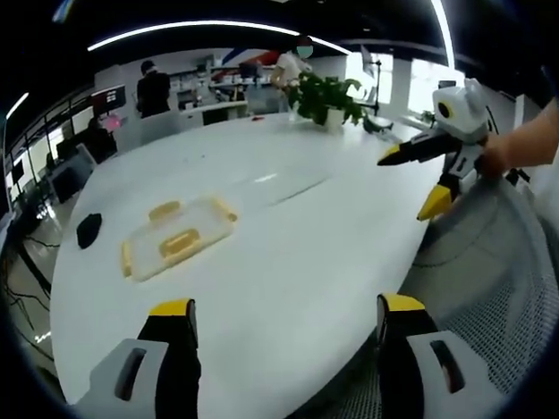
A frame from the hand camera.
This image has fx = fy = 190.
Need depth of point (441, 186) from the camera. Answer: Estimated at 15.6 cm.
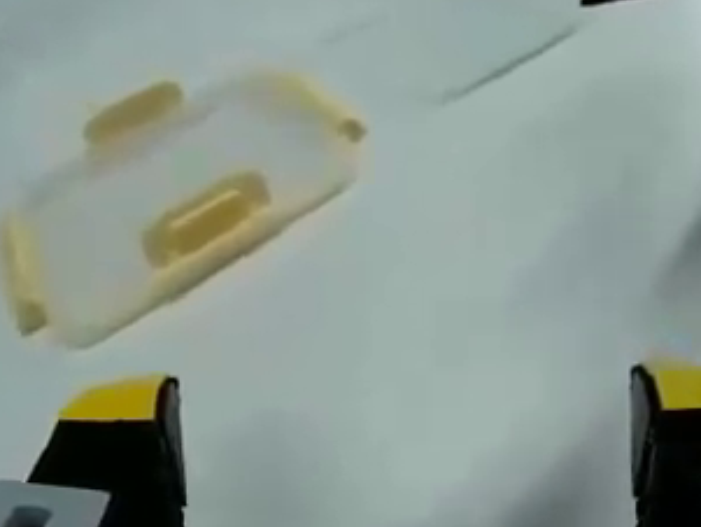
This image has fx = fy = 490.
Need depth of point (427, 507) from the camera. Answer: Estimated at 15.6 cm.
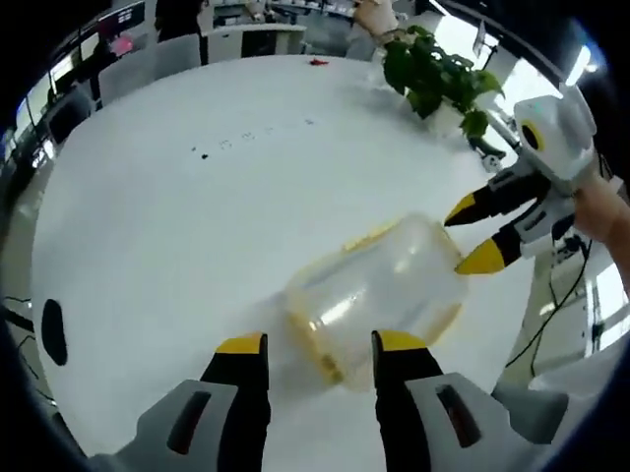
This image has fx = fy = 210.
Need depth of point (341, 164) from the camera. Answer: Estimated at 32.3 cm.
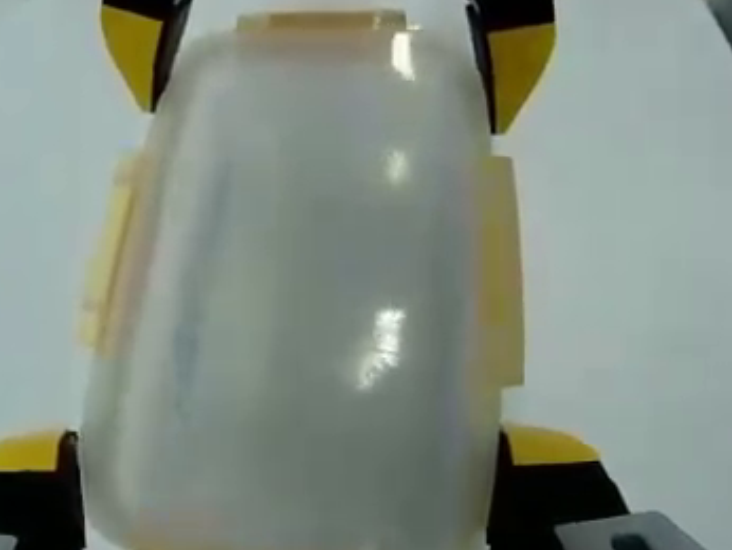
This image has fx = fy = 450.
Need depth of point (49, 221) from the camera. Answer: Estimated at 19.8 cm.
